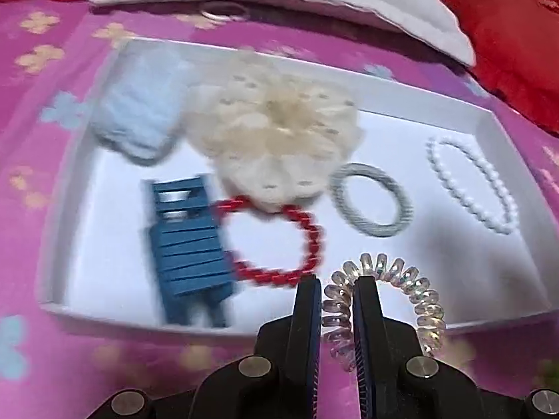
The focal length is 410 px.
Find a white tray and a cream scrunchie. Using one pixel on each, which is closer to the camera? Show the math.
White tray: pixel (526, 183), depth ≈ 32.8 cm
Cream scrunchie: pixel (273, 124), depth ≈ 25.2 cm
Depths: 25.2 < 32.8
Closer to the camera: cream scrunchie
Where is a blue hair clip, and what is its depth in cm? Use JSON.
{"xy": [189, 250], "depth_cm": 15.9}
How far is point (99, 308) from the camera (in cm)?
17.0
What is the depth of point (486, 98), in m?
0.458
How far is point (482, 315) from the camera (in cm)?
25.3
